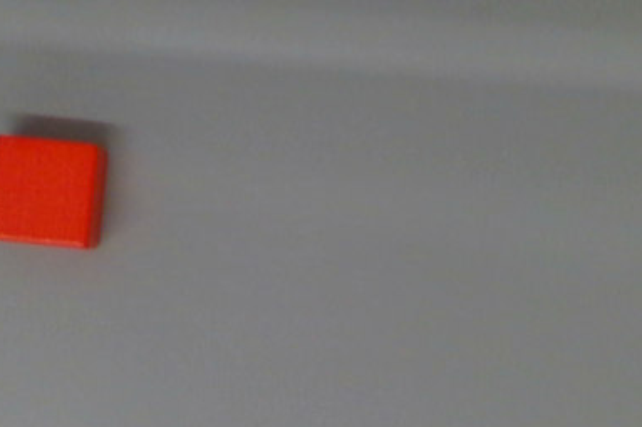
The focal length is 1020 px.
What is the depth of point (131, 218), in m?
0.450
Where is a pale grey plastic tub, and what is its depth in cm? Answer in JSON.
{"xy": [450, 285], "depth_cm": 44.6}
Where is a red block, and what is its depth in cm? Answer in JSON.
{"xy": [44, 181], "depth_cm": 42.9}
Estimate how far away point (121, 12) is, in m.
0.449
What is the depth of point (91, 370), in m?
0.449
